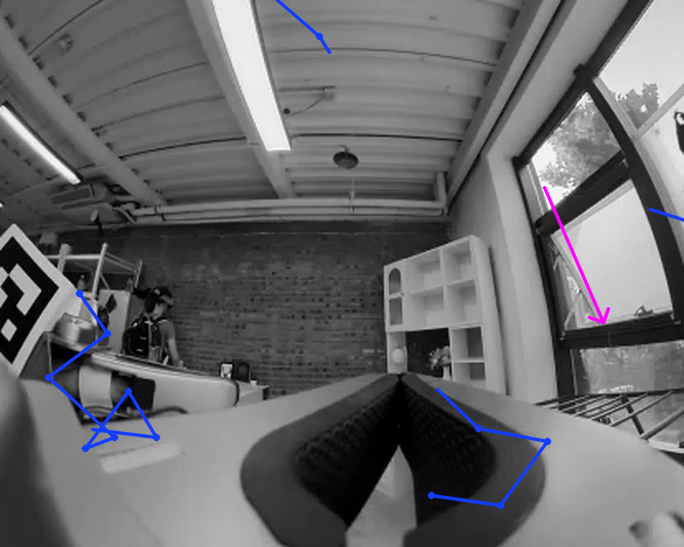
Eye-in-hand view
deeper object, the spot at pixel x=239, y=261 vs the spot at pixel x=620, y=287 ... The spot at pixel x=239, y=261.
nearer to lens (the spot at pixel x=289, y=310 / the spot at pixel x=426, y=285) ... The spot at pixel x=426, y=285.
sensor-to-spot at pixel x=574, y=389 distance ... 3.6 ft.
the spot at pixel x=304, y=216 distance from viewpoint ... 8.8 ft.
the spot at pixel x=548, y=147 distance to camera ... 4.1 ft.
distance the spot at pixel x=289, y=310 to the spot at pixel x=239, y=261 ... 2.6 ft.
